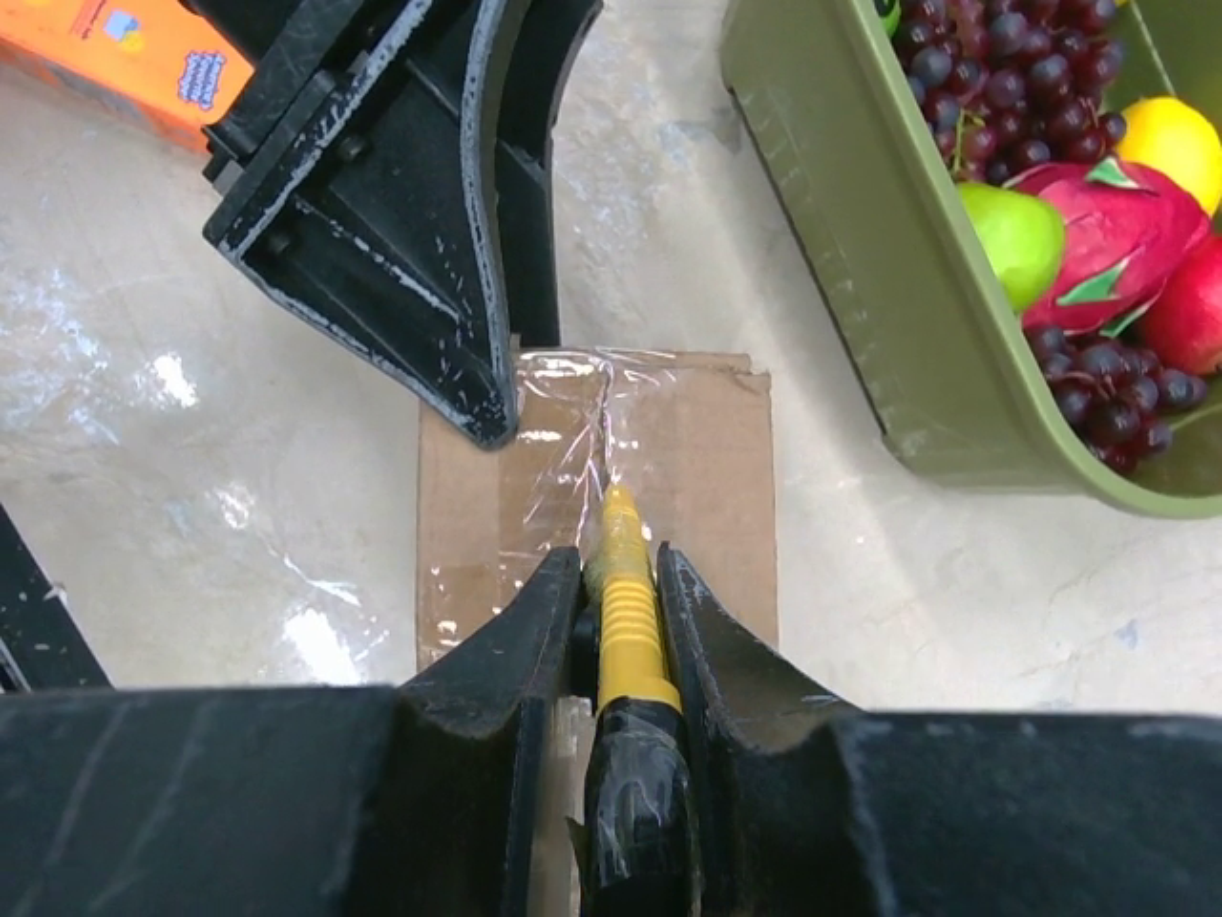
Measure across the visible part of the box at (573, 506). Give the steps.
Real size ≈ 10.0 cm
Endpoints: (419, 513), (774, 499)
Size in the image = √((774 − 419)² + (513 − 499)²) = 355 px
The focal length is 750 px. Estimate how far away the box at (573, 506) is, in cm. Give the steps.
Distance = focal length × real size ÷ size in the image = 750 × 10.0 ÷ 355 = 21.1 cm
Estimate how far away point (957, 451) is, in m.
0.385
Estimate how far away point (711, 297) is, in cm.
45.6
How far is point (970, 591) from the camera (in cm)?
47.0
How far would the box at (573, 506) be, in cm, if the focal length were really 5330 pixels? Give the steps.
Distance = focal length × real size ÷ size in the image = 5330 × 10.0 ÷ 355 = 150.1 cm
